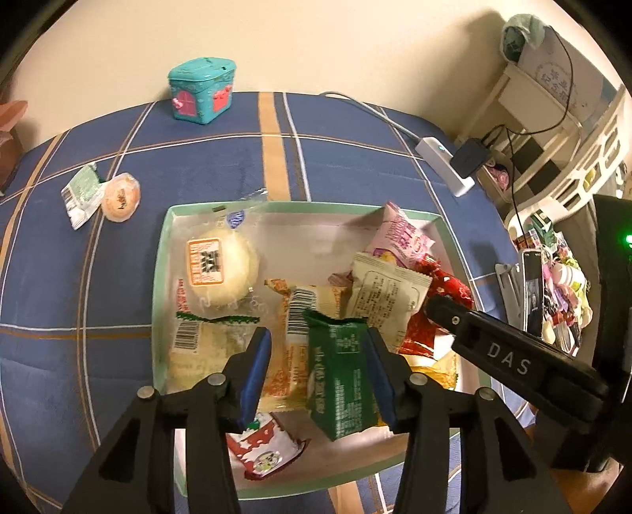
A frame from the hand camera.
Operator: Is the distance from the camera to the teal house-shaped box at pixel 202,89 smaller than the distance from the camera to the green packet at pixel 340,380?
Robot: No.
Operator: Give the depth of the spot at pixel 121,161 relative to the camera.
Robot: 8.3 in.
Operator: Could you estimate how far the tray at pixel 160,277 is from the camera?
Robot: 6.1 in.
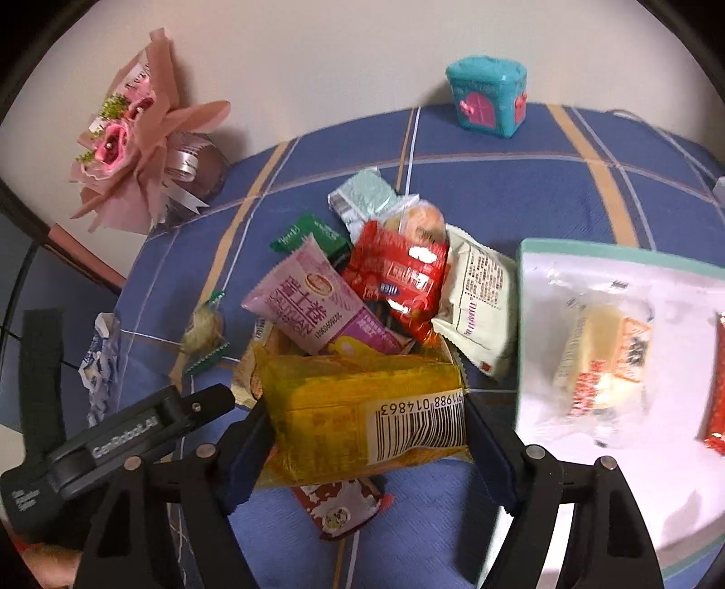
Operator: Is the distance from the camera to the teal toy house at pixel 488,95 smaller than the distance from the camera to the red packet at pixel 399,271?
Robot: No.
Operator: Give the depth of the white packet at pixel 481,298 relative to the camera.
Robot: 6.0 in.
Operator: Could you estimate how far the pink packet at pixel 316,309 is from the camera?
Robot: 6.2 in.
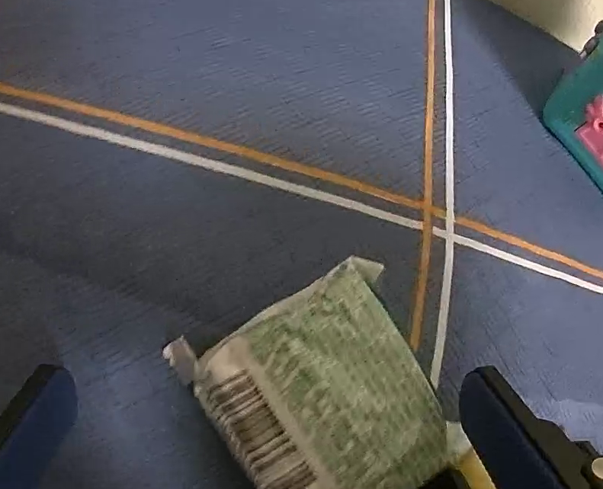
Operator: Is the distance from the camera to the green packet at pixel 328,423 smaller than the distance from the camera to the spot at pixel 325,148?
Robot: Yes.
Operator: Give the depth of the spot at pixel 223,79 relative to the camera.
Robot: 6.3 in.
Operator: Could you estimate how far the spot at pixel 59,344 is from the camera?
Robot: 4.6 in.
